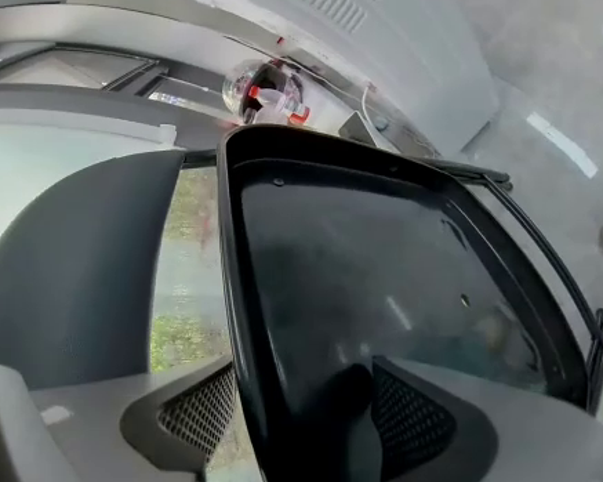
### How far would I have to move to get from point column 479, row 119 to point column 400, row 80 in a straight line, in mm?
347 mm

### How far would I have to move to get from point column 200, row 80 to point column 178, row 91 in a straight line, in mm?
187 mm

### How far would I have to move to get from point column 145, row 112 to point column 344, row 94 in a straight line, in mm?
813 mm

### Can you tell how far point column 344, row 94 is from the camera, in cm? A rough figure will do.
86 cm

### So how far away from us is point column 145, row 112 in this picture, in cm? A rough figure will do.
50 cm

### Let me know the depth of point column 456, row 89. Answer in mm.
378 mm

